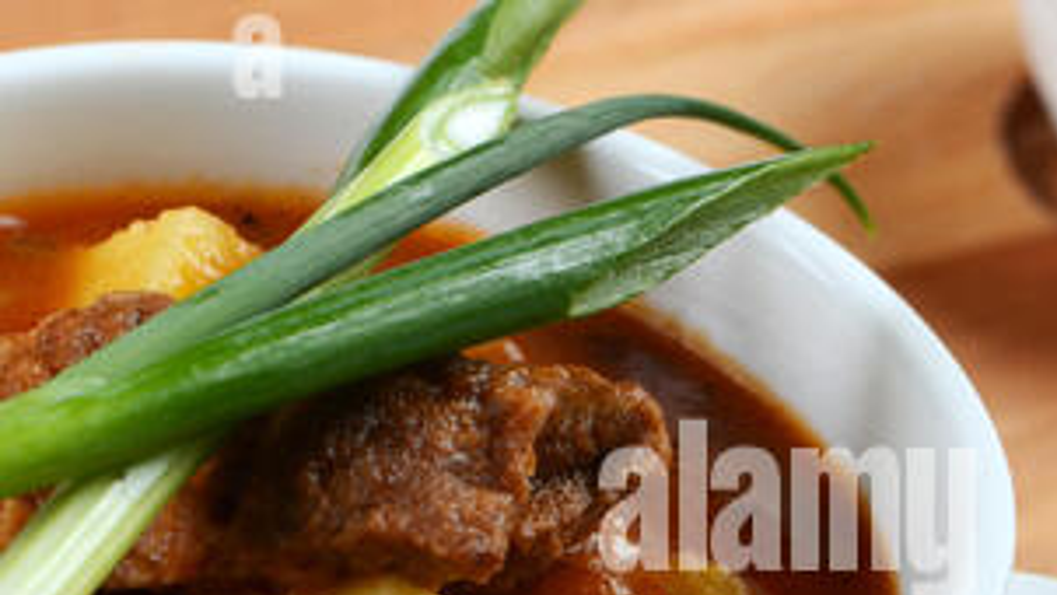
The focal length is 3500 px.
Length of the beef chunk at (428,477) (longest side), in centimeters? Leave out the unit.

4.4

